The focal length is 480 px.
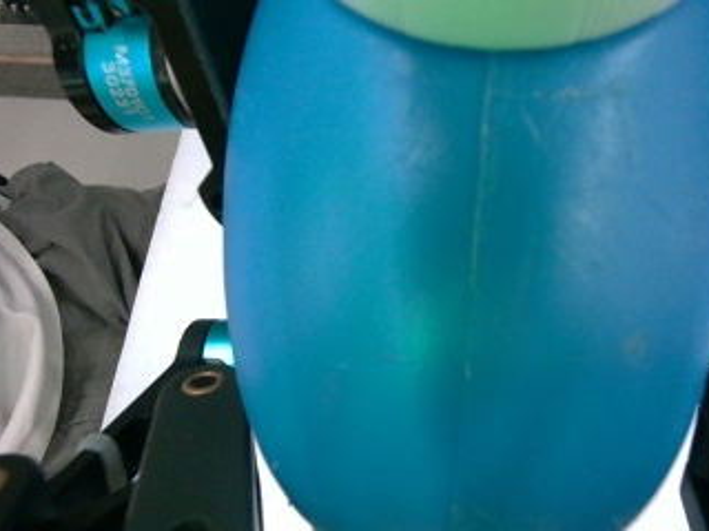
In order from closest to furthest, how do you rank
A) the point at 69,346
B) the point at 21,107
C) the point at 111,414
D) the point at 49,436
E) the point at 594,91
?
the point at 594,91, the point at 111,414, the point at 49,436, the point at 69,346, the point at 21,107

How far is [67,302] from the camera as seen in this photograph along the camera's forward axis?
1.221ft

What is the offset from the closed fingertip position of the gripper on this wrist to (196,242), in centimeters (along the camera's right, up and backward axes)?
(-12.9, 2.5, -23.8)

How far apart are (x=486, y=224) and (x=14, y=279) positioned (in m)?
0.395

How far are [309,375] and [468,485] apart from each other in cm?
2.3

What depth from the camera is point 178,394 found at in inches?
2.72

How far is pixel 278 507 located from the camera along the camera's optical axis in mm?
271

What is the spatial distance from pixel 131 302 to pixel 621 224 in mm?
380

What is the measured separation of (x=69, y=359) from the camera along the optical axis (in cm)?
36.6

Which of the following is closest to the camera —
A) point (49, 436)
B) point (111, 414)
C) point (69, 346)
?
point (111, 414)

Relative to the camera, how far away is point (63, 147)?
48.08 inches

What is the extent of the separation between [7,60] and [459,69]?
1712 millimetres

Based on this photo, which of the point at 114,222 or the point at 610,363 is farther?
the point at 114,222

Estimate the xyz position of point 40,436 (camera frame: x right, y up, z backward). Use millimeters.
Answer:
(-205, -113, -333)

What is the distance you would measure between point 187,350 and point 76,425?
1.042 feet

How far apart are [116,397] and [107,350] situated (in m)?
0.075

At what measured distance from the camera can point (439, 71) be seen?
0.148 feet

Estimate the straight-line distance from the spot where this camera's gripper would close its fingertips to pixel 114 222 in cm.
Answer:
36.0

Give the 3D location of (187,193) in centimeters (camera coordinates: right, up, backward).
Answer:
(-12.3, 5.3, -36.7)

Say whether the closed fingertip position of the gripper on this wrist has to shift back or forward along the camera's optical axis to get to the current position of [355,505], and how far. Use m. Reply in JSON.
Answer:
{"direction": "back", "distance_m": 0.051}

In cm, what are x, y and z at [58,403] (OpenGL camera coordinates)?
(-20.3, -9.6, -34.7)

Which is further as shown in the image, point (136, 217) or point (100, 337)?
point (136, 217)

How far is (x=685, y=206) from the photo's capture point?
1.88 inches

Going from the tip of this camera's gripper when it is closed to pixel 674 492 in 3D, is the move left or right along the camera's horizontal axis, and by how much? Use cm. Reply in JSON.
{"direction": "right", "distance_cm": 15.7}

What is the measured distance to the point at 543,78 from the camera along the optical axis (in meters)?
0.044

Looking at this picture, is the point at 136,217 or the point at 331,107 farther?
the point at 136,217

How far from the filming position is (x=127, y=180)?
1146 millimetres
